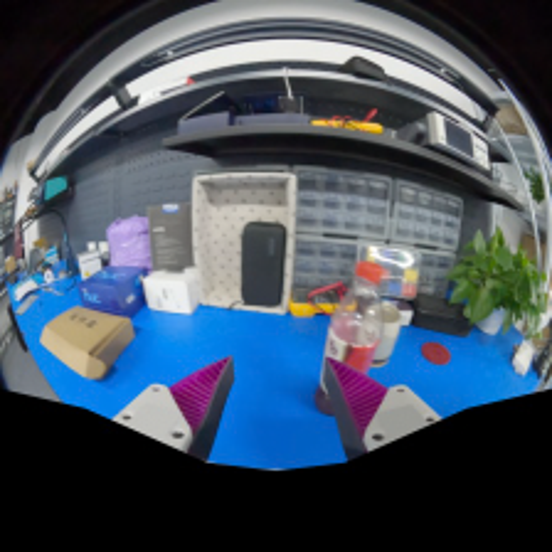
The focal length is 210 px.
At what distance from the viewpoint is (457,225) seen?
487mm

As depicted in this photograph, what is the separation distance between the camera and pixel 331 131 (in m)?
0.353

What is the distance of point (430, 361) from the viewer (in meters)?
0.352

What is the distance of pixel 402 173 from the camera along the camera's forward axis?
58.9 centimetres

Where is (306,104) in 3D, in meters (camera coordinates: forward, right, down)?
(0.554, 0.100, -0.579)

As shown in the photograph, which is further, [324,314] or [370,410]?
[324,314]

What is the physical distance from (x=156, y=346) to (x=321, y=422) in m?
0.358

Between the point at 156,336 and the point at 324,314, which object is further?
the point at 324,314

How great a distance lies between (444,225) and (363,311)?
55.4cm

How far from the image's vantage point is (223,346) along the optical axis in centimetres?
42.3

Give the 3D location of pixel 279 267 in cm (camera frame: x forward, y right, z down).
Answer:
(51.6, 0.5, -1.8)

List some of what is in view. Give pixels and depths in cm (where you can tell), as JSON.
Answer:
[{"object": "green plant", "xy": [506, 277]}, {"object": "clear cup-like container", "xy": [390, 331]}, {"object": "white box", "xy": [171, 292], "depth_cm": 51.1}, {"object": "shelf", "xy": [309, 124]}, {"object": "cardboard box", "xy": [87, 341]}, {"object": "blue panel", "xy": [193, 358], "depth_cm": 37.6}]

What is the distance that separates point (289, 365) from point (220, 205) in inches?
17.19

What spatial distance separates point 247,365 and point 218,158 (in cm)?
67.1

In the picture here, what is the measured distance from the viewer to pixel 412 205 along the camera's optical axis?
50.0cm

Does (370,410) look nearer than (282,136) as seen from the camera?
Yes

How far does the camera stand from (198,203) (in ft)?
1.600

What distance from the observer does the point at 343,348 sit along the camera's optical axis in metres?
0.222
